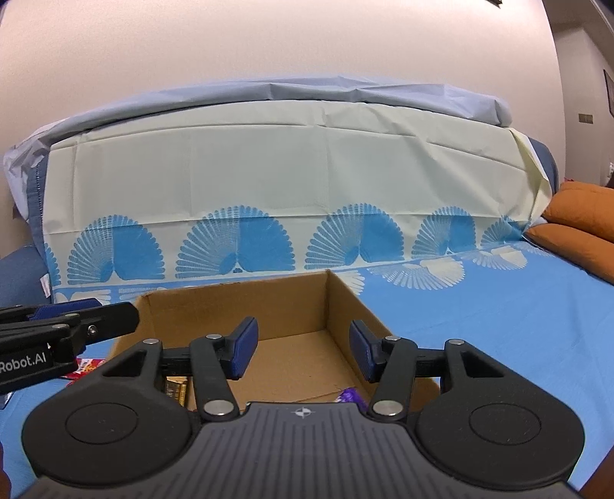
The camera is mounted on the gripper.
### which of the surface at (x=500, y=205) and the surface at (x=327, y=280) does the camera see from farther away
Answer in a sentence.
Comparing the surface at (x=500, y=205) with the surface at (x=327, y=280), the object at greater depth is the surface at (x=500, y=205).

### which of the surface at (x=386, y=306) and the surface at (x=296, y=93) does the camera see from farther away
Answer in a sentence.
Comparing the surface at (x=386, y=306) with the surface at (x=296, y=93), the object at greater depth is the surface at (x=296, y=93).

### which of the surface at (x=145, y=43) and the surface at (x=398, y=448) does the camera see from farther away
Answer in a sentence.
Comparing the surface at (x=145, y=43) with the surface at (x=398, y=448), the object at greater depth is the surface at (x=145, y=43).

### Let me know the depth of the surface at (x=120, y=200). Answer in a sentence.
The estimated depth of the surface at (x=120, y=200) from the camera is 21.4 inches.

